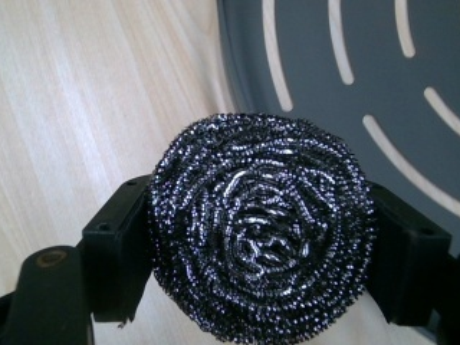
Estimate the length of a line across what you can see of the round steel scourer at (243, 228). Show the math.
Physical span ≈ 5.6 cm
Endpoints: (151, 228), (373, 228)
Apparent span = 373 - 151 = 222 px
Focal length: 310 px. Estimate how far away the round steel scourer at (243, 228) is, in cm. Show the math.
Depth = focal length × physical span / apparent span = 310 × 5.6 / 222 = 7.8 cm
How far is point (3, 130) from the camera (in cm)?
19.2
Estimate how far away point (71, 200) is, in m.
0.189
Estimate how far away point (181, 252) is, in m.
0.077
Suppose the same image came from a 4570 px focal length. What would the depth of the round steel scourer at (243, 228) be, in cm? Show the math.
Depth = focal length × physical span / apparent span = 4570 × 5.6 / 222 = 115.3 cm
